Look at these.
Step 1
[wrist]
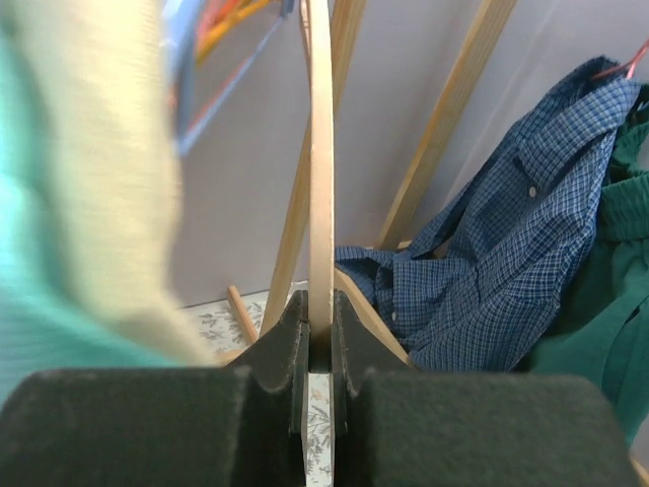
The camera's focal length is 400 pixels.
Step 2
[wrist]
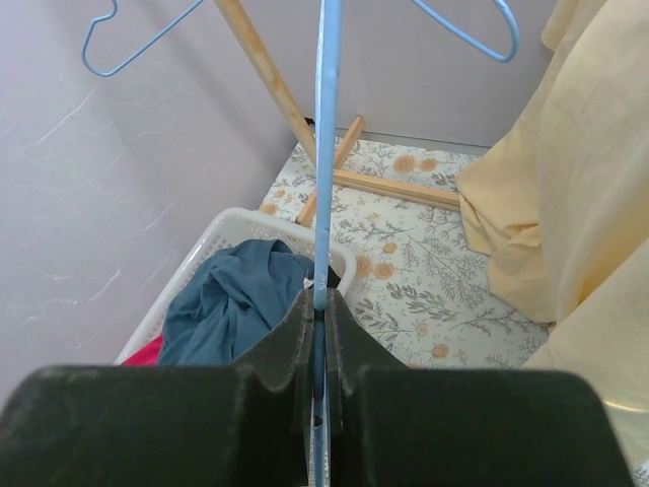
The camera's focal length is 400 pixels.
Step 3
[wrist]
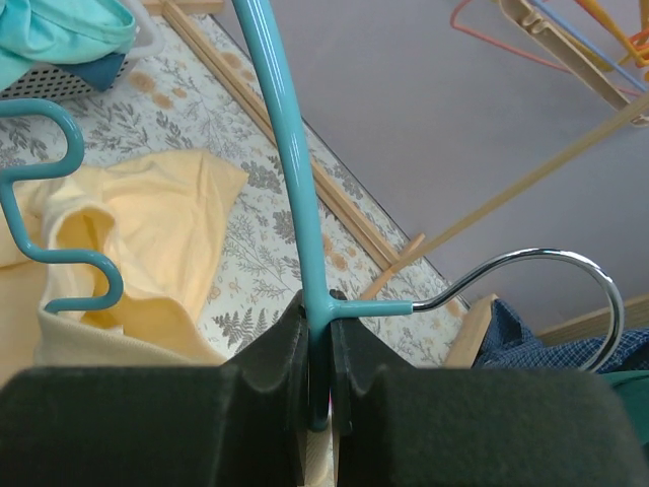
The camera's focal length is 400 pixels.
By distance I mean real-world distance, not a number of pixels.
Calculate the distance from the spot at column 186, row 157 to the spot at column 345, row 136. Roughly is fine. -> 34 cm.
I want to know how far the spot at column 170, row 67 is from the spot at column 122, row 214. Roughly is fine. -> 32 cm.
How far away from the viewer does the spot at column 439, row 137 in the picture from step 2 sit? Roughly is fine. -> 70 cm.
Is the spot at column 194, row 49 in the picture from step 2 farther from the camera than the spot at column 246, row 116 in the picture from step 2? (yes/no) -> No.
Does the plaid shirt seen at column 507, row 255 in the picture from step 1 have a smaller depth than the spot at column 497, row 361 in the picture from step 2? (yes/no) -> Yes.
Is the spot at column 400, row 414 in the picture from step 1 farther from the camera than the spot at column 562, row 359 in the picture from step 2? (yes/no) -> No.
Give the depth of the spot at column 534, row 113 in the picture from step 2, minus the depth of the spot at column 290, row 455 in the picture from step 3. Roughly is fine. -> 41 cm.
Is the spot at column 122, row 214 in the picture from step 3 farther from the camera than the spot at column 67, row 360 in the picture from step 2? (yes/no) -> No.
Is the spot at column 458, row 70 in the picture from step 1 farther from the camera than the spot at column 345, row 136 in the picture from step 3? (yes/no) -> No.
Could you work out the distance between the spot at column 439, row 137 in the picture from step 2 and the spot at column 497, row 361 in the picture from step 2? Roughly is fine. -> 39 cm.
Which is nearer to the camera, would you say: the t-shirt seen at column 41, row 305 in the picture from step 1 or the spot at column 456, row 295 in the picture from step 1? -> The t-shirt seen at column 41, row 305 in the picture from step 1.
